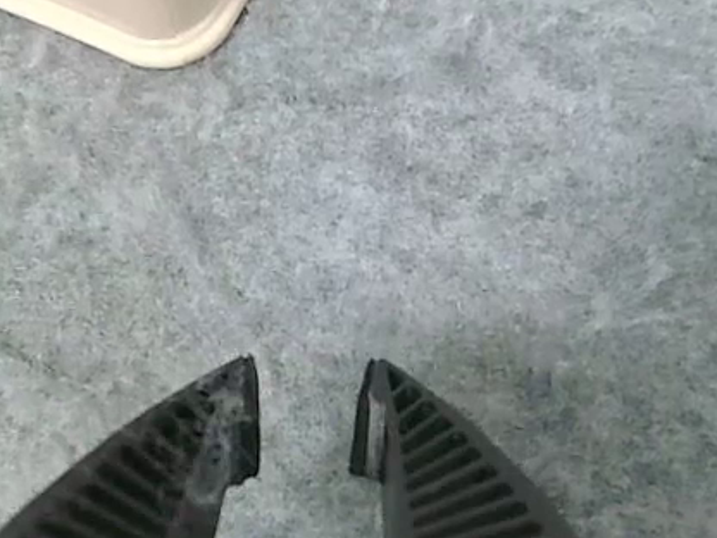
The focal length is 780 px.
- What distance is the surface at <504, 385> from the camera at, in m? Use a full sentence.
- Seen from the camera, the surface at <504, 385> lies at a depth of 0.166 m.
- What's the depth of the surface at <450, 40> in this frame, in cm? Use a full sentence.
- The camera is separated from the surface at <450, 40> by 19.6 cm.
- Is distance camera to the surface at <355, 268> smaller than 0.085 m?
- nope
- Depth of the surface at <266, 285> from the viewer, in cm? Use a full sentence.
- Measured from the camera, the surface at <266, 285> is 17.4 cm away.
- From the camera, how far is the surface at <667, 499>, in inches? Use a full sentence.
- The surface at <667, 499> has a depth from the camera of 6.2 in.
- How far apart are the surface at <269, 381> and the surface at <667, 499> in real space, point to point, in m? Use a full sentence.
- The distance of the surface at <269, 381> from the surface at <667, 499> is about 0.083 m.
